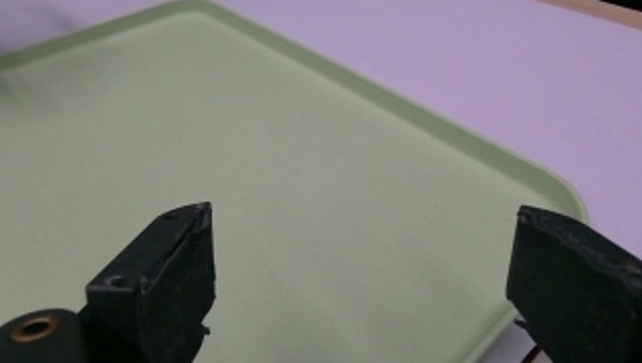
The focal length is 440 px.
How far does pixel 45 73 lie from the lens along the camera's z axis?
0.34 metres

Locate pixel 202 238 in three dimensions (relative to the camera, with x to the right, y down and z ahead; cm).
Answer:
(-2.4, 1.2, 8.7)

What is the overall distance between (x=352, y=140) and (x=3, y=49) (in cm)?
32.2

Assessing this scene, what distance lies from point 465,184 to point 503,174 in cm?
2.2

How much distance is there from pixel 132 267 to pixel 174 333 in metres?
0.01

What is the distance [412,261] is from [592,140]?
145 mm

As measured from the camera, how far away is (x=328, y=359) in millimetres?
166

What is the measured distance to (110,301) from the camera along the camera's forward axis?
6.3 cm

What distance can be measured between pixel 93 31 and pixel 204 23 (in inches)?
3.60

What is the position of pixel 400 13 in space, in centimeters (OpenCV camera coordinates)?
(7.0, -14.9, 39.3)

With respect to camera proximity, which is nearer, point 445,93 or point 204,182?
point 204,182

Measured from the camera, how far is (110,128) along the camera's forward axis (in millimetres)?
285

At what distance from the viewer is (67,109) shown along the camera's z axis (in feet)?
1.00

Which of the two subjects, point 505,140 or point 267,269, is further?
point 505,140

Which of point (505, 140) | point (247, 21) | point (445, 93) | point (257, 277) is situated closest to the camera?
point (257, 277)

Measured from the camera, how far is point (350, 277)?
0.19 m

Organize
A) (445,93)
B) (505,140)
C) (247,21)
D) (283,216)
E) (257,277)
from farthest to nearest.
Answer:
(247,21) > (445,93) > (505,140) > (283,216) > (257,277)

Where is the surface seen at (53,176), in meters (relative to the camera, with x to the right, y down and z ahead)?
(-0.155, -0.003, 0.252)

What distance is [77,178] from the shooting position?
250 mm

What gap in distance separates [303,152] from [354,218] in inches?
2.31

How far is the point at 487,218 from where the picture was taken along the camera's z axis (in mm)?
213

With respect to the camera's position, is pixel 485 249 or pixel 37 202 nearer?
pixel 485 249

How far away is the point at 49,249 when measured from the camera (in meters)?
0.21
